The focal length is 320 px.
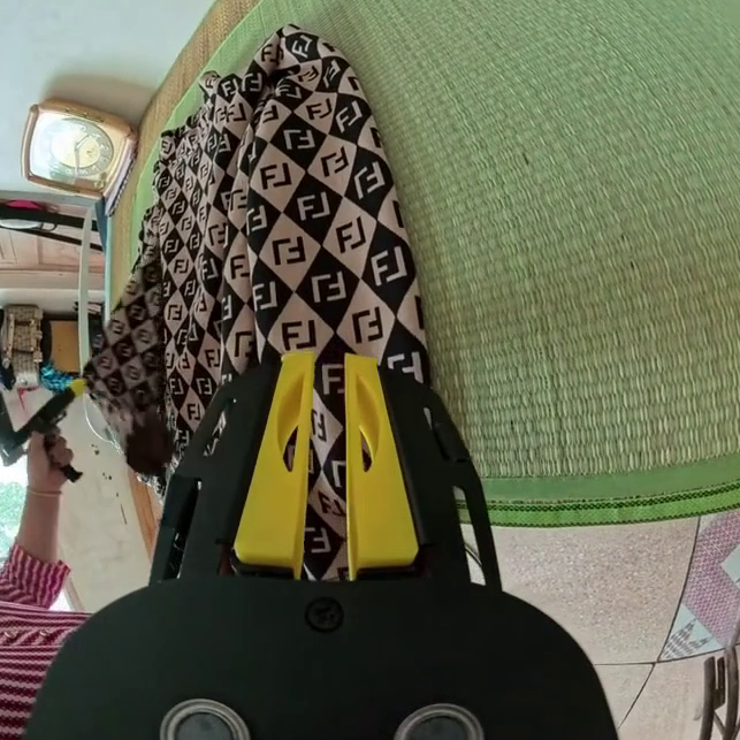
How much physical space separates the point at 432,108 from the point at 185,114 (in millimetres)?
536

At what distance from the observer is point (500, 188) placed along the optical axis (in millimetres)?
164

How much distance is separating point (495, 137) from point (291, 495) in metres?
0.21

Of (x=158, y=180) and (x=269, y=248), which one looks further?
(x=158, y=180)

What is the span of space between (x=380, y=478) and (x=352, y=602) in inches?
1.31

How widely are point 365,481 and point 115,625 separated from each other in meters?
0.06

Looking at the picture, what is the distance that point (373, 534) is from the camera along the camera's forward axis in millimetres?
65

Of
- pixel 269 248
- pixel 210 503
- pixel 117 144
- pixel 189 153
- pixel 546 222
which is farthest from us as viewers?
pixel 117 144

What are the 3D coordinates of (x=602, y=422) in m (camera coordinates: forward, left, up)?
(0.137, -0.115, -0.025)

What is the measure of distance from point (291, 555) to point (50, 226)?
1473 millimetres

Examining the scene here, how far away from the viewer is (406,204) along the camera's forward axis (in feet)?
0.65

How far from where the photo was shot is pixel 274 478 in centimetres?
7.3

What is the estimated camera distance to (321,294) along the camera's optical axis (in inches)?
8.10

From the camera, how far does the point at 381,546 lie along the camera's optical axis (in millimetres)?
63

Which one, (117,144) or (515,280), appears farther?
(117,144)

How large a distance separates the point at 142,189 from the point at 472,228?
79.7cm

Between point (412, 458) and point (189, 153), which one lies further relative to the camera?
point (189, 153)

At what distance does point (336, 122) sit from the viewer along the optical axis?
7.86 inches

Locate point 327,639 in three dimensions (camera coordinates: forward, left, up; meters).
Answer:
(0.041, 0.005, -0.043)

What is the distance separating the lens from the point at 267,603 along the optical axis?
0.04m

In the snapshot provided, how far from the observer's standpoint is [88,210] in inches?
30.71

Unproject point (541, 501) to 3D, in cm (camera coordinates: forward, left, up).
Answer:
(15.5, -9.4, -6.9)

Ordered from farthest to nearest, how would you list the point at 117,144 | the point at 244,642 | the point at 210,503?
the point at 117,144
the point at 210,503
the point at 244,642
